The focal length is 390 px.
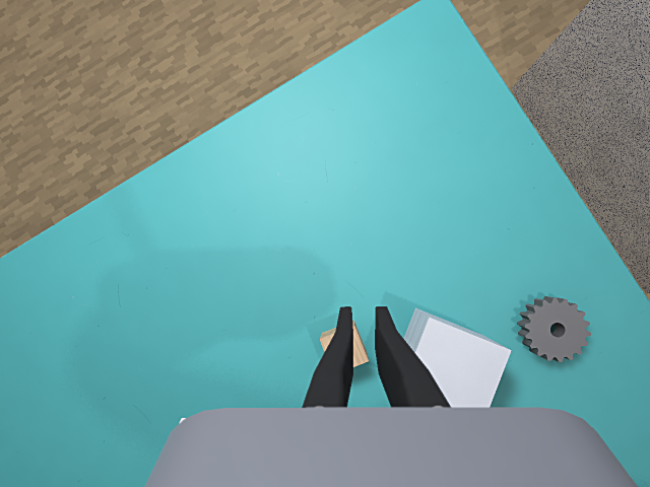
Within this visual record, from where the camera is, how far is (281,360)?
0.305 meters

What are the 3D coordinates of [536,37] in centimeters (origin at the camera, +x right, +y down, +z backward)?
(49.7, -48.5, -92.1)

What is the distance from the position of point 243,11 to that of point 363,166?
874mm

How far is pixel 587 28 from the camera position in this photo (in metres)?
0.644

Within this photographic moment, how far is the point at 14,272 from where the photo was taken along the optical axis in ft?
1.062

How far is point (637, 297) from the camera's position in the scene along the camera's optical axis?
290 mm

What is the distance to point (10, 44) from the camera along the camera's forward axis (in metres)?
1.013

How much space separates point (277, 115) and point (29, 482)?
0.355 metres

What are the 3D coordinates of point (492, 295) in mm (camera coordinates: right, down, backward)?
(126, 40, -297)

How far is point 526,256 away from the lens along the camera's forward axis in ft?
0.973

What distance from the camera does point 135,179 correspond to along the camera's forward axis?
1.053 ft

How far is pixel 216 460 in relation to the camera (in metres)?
0.094

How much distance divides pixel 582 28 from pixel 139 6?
99.1 cm

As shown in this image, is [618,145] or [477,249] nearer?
[477,249]

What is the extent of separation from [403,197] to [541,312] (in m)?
0.130

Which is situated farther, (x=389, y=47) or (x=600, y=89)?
(x=600, y=89)

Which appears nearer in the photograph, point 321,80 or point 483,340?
point 483,340
